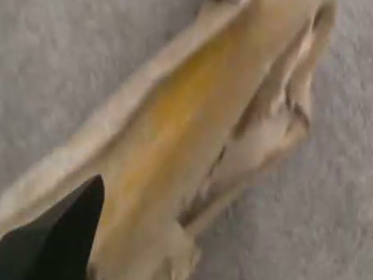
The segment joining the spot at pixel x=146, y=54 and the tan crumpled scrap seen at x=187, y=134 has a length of 5 centimeters.
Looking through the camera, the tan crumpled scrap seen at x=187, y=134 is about 15 centimeters away.
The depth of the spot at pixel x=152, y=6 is 19 centimeters.
